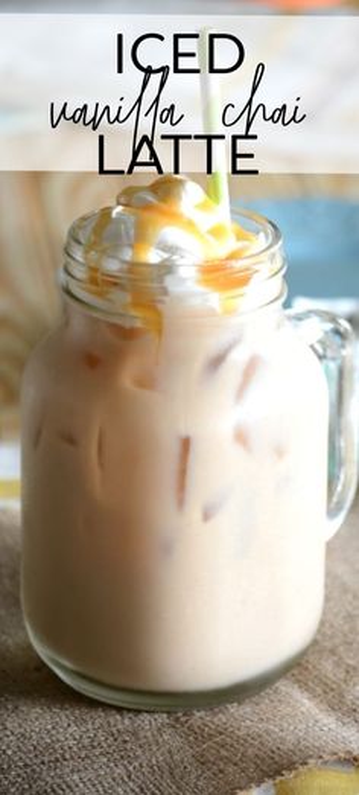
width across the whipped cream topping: 5.2 centimeters
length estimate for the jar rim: 6.1 centimeters
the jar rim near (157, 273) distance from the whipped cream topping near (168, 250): 0.9 centimeters
